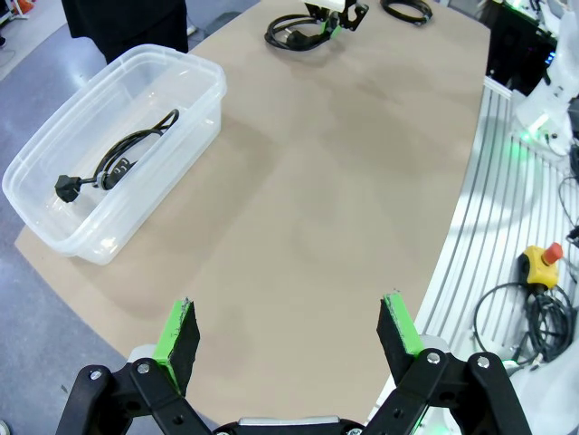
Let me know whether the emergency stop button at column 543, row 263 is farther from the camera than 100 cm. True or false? false
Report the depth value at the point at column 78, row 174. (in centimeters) 45.7 cm
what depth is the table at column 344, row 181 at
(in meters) 0.483 m
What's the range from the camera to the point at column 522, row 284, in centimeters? 56.2 cm
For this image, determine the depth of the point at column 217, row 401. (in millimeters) 346 mm
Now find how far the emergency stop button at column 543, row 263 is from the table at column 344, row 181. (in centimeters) 46.7 cm
